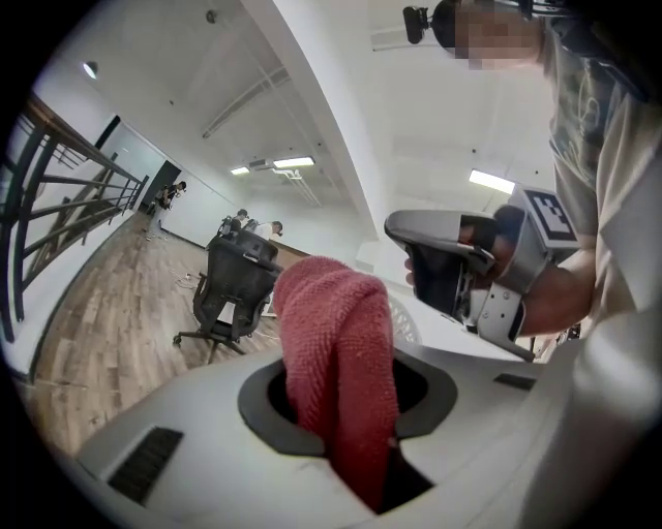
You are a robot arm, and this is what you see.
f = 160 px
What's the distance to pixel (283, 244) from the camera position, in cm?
403.9

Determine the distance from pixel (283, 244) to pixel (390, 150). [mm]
3323

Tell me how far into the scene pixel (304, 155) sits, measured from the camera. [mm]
2537

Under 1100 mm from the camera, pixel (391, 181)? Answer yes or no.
no

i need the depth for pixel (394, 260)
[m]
2.925

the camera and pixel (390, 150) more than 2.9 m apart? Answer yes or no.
no

